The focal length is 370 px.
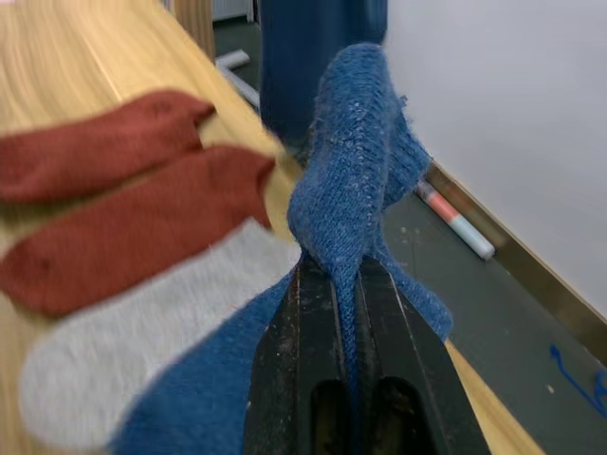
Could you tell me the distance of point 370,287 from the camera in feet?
0.251

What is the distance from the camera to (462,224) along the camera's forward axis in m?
1.069

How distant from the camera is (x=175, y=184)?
26.6 centimetres

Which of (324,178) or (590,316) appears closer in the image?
(324,178)

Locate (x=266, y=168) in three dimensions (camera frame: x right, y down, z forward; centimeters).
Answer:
(-2.7, -4.3, 28.5)

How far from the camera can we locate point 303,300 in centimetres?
7.2

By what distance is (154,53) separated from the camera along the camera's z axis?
0.379 m

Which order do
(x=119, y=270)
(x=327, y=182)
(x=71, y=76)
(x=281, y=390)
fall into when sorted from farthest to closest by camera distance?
(x=71, y=76)
(x=119, y=270)
(x=327, y=182)
(x=281, y=390)

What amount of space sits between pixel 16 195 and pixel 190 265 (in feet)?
0.394

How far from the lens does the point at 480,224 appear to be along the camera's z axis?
108.1 cm

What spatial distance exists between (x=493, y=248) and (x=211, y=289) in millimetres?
1026

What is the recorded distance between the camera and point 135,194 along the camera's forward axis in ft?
0.847

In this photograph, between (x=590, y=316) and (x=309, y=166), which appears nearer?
(x=309, y=166)

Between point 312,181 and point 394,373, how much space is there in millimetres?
48

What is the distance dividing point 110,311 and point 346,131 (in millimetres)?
184

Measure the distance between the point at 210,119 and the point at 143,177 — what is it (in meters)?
0.082

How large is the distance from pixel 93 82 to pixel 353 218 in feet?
1.157

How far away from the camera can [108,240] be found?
232 mm

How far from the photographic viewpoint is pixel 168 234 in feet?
0.791

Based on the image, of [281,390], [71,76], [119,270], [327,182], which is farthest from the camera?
[71,76]

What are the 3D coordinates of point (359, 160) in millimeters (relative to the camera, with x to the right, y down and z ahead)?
(13, -15, 88)

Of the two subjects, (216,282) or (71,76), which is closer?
(216,282)

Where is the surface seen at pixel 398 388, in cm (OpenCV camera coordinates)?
(1.5, 2.6, 5.9)
